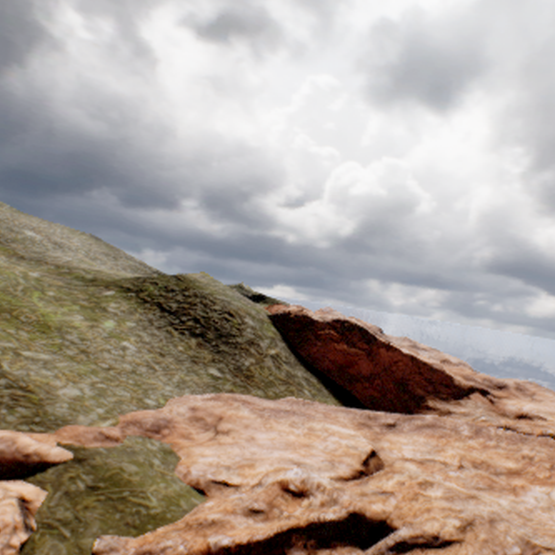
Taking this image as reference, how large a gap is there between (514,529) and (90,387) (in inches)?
1020

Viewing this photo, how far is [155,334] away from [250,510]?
86.9 feet

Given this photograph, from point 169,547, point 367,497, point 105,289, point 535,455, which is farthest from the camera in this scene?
point 105,289

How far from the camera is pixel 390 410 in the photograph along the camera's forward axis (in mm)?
56132

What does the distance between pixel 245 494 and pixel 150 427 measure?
26.9 feet

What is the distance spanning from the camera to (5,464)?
2474cm

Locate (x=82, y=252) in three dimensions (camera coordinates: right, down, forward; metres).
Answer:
(-28.31, -3.42, 80.18)

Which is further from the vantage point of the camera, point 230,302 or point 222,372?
point 230,302

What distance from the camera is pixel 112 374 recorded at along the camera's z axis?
38924 millimetres

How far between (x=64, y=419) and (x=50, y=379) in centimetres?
451

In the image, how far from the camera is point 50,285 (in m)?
52.5

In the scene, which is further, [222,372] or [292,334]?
[292,334]

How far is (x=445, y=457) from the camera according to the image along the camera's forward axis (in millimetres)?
38921

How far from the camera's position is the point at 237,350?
50.8 m

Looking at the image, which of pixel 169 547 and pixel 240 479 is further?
pixel 240 479

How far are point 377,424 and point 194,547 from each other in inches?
959

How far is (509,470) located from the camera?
38006mm

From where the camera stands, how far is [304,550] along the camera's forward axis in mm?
22940

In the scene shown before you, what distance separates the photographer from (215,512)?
2499 centimetres

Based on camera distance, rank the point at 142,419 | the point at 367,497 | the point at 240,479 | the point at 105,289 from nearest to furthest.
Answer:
the point at 367,497 < the point at 240,479 < the point at 142,419 < the point at 105,289

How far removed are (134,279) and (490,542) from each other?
148 ft

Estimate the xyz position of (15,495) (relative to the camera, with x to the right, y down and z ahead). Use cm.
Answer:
(-1106, 937, 2340)

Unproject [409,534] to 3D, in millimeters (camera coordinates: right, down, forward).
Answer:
(5958, 11585, 23501)
